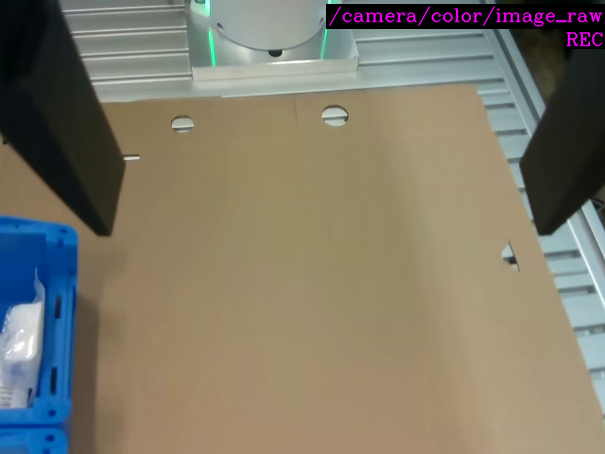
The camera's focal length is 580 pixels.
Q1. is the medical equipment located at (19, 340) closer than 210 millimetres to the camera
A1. No

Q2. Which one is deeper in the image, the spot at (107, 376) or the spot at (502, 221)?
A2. I think the spot at (502, 221).

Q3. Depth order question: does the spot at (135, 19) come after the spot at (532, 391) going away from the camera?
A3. Yes

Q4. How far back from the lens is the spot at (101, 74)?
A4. Its depth is about 681 millimetres.

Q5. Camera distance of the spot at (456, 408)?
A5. It's 509 millimetres away.

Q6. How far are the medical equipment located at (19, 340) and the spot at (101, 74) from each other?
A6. About 355 millimetres, straight-line.

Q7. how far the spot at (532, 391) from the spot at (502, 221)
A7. Roughly 177 millimetres.

